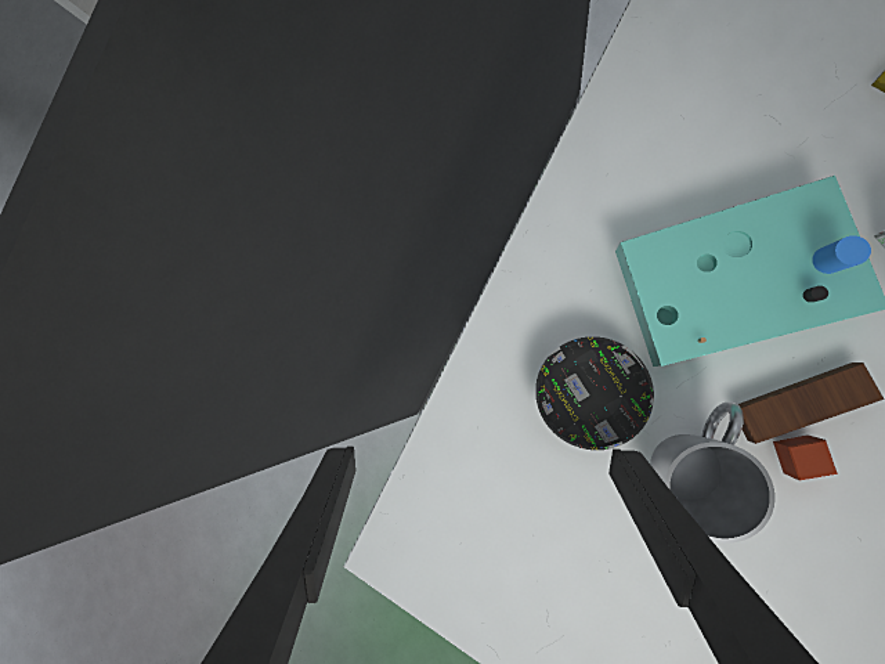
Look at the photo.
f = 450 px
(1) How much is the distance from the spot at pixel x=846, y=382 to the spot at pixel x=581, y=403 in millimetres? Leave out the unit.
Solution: 227
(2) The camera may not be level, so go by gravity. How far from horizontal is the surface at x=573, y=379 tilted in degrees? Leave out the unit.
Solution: 0
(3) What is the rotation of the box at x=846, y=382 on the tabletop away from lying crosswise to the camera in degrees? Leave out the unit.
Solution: 23
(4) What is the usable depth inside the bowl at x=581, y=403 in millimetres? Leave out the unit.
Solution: 28
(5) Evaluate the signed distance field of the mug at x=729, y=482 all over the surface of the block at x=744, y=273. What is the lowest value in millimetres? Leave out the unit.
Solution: 44
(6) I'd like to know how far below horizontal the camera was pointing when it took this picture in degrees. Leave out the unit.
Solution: 76
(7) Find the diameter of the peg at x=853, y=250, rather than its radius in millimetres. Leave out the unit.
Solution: 24
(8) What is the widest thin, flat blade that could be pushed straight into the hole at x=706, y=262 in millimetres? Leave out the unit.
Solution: 17
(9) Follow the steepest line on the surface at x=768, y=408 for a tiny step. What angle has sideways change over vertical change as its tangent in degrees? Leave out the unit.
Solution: 90
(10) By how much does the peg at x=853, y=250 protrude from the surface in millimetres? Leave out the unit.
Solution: 33
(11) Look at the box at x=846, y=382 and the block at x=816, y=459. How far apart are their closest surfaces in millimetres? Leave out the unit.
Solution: 8
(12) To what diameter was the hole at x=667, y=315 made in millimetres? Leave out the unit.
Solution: 19
